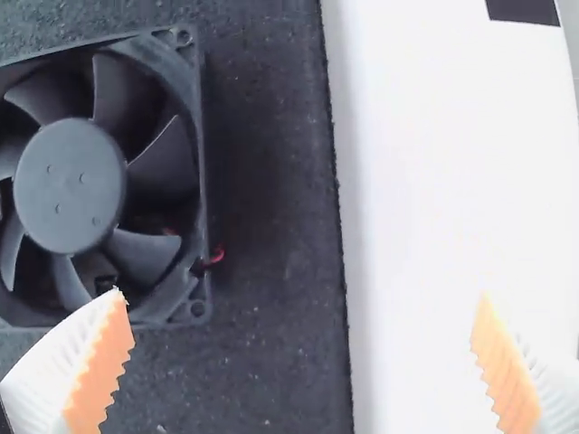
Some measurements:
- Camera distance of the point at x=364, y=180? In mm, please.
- 188 mm
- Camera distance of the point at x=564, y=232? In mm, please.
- 200 mm
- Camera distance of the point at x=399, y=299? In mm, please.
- 194 mm
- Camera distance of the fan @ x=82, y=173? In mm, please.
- 142 mm
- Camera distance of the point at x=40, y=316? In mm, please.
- 148 mm
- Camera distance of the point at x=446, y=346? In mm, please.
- 198 mm
